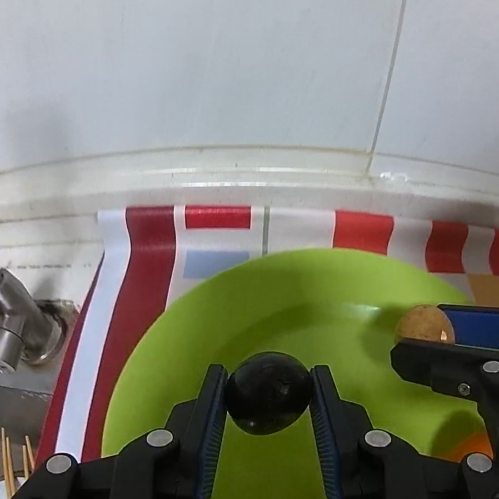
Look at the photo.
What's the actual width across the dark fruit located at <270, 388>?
roughly 3.0 cm

